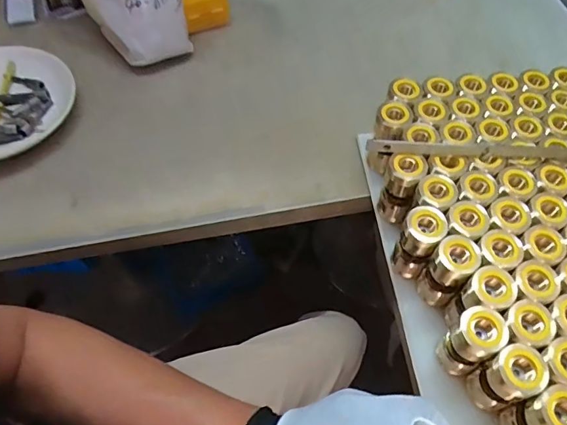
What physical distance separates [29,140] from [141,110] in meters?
0.178

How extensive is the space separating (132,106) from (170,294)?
63.4 centimetres

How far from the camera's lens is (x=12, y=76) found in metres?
0.631

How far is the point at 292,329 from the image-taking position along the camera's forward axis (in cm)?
65.1

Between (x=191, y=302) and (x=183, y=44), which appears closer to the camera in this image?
(x=183, y=44)

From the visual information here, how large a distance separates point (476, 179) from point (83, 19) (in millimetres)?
589

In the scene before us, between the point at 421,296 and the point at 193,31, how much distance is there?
0.518 metres

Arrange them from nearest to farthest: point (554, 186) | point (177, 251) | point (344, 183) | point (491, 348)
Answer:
point (491, 348) → point (554, 186) → point (344, 183) → point (177, 251)

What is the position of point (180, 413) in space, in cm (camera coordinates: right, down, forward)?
(-7.8, 15.5, 34.7)

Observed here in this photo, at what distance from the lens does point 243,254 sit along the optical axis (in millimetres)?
1232

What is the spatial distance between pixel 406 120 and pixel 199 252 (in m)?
0.822

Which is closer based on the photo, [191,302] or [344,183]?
[344,183]

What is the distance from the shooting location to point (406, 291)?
18.65 inches

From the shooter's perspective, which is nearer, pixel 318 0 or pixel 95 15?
pixel 95 15

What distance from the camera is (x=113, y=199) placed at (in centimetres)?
56.3

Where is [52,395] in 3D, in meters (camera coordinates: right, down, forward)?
(-0.184, 0.147, 0.372)

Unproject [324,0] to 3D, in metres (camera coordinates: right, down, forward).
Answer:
(0.086, -0.441, 0.914)

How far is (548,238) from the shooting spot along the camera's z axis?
1.313ft

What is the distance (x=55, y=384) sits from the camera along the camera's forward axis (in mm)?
373

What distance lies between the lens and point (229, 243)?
1.216 m

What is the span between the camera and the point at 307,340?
64.2cm

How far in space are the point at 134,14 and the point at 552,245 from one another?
0.568 metres

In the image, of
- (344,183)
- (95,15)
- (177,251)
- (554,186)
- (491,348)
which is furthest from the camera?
(177,251)
